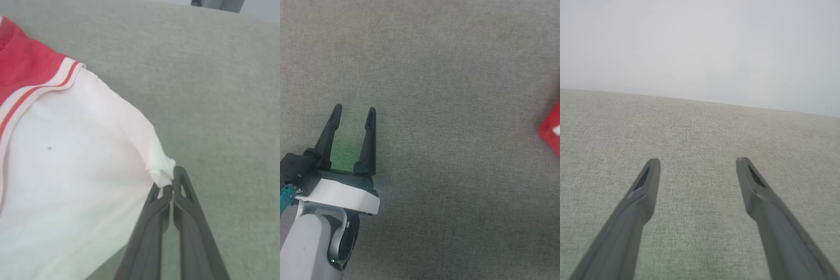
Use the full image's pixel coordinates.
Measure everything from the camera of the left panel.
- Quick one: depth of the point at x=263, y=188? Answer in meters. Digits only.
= 0.170
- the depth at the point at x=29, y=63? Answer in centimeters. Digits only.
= 19.2
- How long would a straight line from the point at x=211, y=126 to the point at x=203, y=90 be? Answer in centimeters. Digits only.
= 4.1
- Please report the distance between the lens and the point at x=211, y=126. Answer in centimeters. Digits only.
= 19.1
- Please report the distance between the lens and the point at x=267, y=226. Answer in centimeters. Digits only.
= 15.9
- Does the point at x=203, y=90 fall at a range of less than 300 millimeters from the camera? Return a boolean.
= true
